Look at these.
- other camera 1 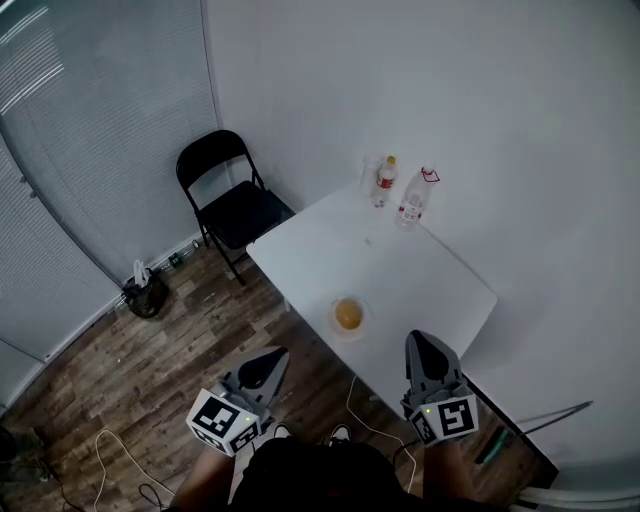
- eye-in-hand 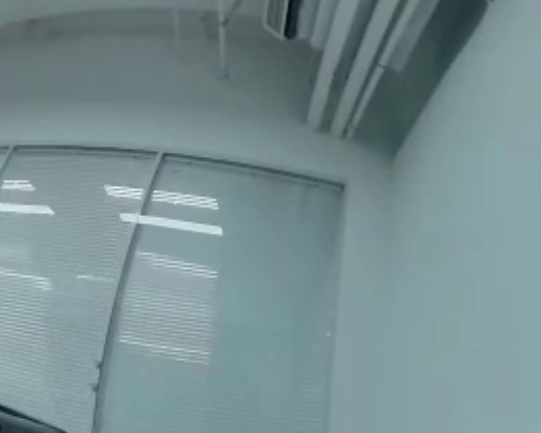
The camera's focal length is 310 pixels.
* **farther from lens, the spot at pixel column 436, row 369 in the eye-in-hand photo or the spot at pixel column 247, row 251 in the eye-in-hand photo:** the spot at pixel column 247, row 251 in the eye-in-hand photo
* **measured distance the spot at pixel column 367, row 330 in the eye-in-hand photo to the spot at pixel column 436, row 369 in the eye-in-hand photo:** 62 cm
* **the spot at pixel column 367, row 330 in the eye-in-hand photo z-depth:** 149 cm
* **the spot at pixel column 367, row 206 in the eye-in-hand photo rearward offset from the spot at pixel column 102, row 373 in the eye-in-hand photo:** 49 cm
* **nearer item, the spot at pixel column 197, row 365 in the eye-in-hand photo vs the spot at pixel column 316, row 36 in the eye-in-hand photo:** the spot at pixel column 197, row 365 in the eye-in-hand photo
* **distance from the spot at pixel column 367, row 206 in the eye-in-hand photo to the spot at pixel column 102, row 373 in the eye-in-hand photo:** 172 cm
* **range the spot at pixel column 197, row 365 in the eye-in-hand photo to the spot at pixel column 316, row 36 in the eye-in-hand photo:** 182 cm
